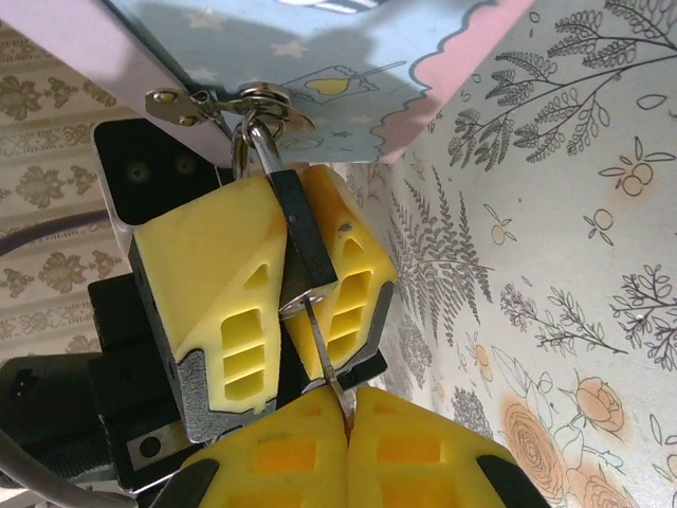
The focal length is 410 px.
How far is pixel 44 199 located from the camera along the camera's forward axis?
2.157 ft

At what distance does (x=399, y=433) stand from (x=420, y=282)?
19.1cm

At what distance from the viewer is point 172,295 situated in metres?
0.09

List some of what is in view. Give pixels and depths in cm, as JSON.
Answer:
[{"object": "padlock", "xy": [299, 238], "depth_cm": 8.5}]

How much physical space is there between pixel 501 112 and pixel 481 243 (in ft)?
0.18

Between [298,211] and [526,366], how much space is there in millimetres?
120

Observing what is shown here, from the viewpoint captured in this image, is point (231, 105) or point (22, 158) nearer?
point (231, 105)

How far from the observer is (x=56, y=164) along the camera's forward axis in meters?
0.66

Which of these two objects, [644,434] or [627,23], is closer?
[627,23]

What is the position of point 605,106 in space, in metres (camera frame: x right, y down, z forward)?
(0.063, -0.035, 0.098)

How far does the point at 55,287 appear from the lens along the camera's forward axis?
26.23 inches

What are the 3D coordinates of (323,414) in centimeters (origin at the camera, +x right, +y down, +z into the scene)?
(-0.4, 3.1, 7.9)

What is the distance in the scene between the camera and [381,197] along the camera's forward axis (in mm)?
299

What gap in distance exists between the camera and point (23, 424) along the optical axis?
169mm

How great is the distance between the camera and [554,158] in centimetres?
11.9

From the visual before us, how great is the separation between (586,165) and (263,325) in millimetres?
92

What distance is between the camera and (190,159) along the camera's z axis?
166 millimetres

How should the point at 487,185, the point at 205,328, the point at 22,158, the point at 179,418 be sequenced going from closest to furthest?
the point at 205,328 < the point at 179,418 < the point at 487,185 < the point at 22,158
